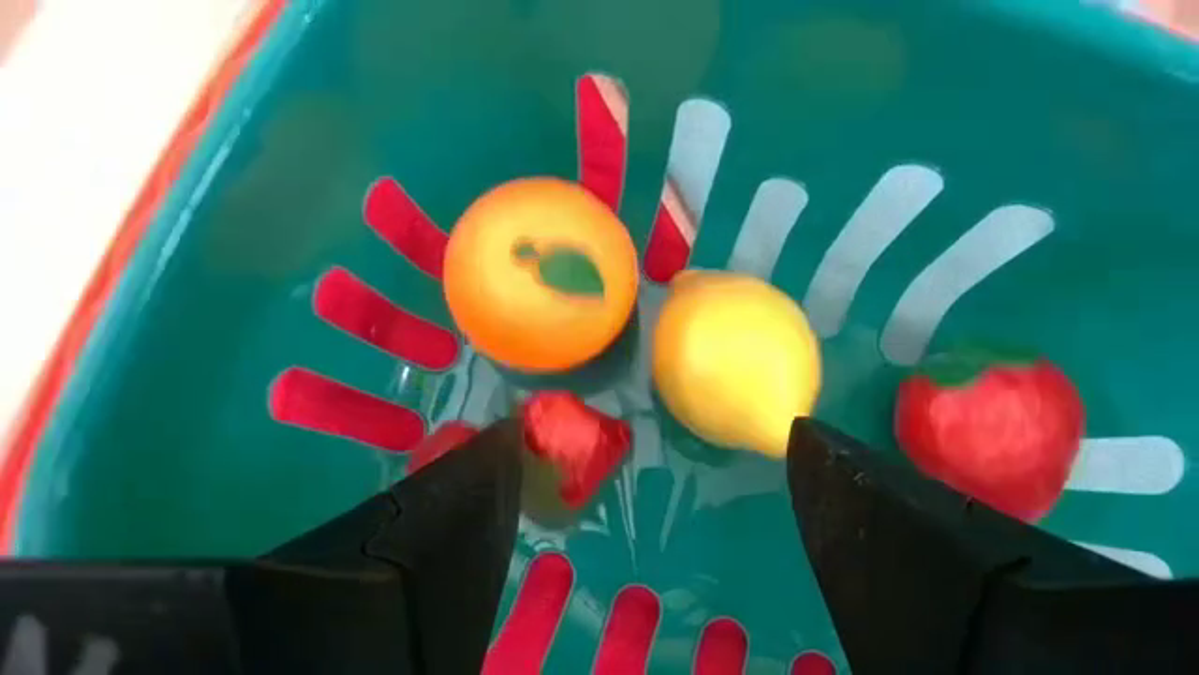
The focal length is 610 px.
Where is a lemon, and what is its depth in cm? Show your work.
Pixel: (737, 360)
Edges: (717, 445), (754, 279)
Apparent size = √((754 − 717)² + (445 − 279)²) = 170 px
Real size ≈ 4.2 cm
Distance = focal length × real size / apparent size = 610 × 4.2 / 170 = 15.1 cm
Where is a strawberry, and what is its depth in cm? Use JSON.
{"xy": [990, 430], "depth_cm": 14.6}
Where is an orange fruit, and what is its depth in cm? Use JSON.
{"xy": [540, 276], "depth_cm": 14.8}
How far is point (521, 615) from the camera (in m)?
0.171
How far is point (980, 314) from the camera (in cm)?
17.2
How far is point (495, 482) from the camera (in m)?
0.084
